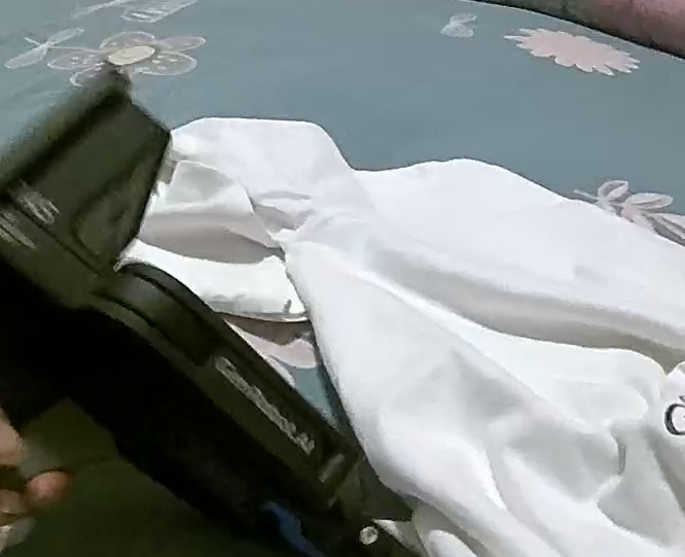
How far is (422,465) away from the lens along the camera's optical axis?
0.269 m

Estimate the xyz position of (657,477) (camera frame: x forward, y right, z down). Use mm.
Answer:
(236, 107, 63)

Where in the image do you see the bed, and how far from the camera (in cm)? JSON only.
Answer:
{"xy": [518, 69], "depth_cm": 70.5}

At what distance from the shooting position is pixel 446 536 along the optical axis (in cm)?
24.0

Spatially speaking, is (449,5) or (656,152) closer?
(656,152)

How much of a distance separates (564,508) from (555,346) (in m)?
0.082

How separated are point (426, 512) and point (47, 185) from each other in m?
0.163

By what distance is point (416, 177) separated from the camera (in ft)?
1.581

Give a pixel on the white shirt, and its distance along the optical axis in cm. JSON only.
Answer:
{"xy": [570, 378], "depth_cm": 28.9}

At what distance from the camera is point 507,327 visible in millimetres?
327

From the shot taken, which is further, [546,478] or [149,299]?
[546,478]

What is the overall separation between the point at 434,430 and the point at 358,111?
357 mm

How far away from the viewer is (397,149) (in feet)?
1.729

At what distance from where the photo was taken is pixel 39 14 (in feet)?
3.026

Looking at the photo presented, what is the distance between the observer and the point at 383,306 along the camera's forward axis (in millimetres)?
351

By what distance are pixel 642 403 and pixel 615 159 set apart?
32.4 cm

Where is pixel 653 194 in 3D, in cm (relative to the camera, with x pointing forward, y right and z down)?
(49.4, 21.2, -6.4)

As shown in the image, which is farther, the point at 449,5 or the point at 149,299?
the point at 449,5

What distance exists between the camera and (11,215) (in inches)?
7.71
